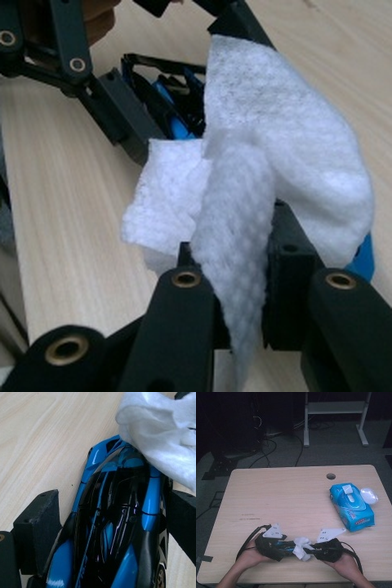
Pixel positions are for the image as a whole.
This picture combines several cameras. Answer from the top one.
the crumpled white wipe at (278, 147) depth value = 9.3 cm
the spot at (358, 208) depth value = 9.3 cm
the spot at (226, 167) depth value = 8.6 cm
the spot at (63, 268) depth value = 17.8 cm
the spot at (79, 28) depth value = 13.4 cm
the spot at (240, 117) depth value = 9.5 cm
